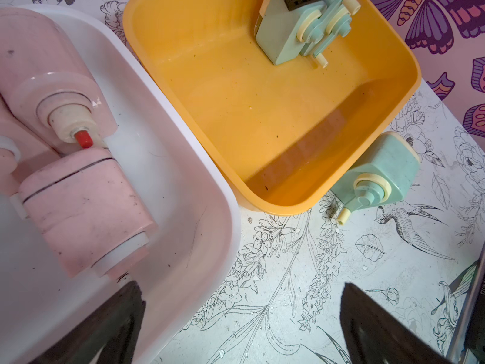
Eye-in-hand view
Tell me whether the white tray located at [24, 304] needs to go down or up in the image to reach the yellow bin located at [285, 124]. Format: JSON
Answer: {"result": "up"}
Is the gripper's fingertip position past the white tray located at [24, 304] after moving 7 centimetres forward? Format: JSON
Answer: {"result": true}
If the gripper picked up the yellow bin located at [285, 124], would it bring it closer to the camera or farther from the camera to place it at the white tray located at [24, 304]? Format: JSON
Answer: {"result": "closer"}
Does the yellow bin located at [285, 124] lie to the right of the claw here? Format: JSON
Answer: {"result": true}
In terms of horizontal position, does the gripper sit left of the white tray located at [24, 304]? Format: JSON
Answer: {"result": false}
